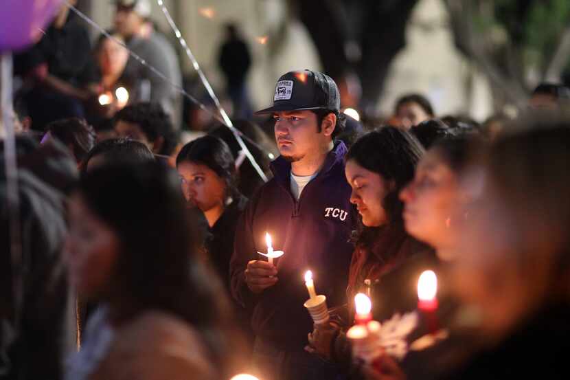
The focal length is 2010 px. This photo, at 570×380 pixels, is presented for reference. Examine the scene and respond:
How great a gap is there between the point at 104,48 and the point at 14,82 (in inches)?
38.7

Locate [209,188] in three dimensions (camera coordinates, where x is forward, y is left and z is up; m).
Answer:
(11.24, 0.42, 0.01)

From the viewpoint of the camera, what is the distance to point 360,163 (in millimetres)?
8453

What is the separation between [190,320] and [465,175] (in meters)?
1.19

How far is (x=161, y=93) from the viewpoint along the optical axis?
1772 cm

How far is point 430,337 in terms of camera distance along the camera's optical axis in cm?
588

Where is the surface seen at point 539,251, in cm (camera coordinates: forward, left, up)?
(491, -62, -15)

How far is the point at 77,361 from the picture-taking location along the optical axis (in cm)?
582

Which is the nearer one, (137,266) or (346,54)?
(137,266)

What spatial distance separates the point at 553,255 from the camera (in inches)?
193

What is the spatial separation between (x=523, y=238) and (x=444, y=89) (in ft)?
147

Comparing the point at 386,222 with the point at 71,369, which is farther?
the point at 386,222

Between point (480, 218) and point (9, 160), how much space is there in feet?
5.67

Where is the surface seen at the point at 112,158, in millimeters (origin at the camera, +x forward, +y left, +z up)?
(5891, 506, 93)

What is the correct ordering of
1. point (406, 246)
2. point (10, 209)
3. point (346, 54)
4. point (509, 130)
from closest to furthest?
1. point (509, 130)
2. point (10, 209)
3. point (406, 246)
4. point (346, 54)

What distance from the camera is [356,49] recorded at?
148 feet

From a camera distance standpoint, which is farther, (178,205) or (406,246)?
(406,246)

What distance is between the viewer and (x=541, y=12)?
4603 cm

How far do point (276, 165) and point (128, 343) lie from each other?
4826 millimetres

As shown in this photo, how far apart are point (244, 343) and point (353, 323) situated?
1689mm

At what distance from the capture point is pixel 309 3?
144ft

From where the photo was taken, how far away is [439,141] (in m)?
6.86

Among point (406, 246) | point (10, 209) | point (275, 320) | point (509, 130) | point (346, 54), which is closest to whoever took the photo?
point (509, 130)
